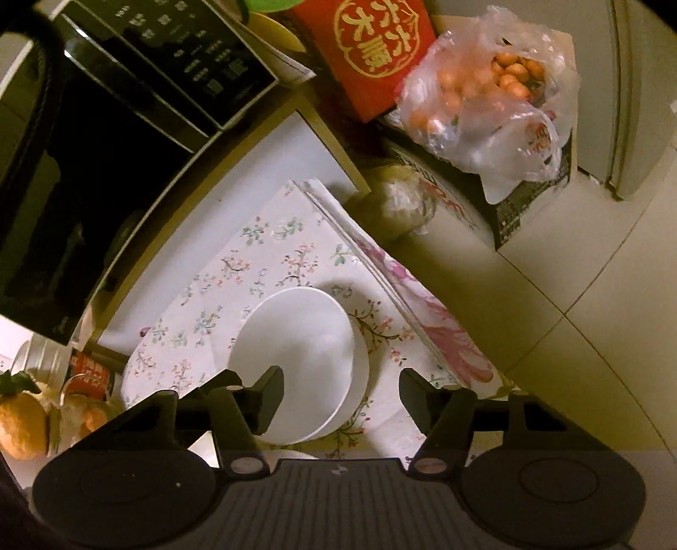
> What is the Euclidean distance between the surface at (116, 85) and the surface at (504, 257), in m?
0.619 m
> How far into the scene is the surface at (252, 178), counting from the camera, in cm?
36.9 cm
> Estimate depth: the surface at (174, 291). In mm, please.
417 mm
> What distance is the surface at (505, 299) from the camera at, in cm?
49.5 cm
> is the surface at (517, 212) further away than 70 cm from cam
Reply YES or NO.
NO
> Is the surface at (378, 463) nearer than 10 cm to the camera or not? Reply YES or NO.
YES
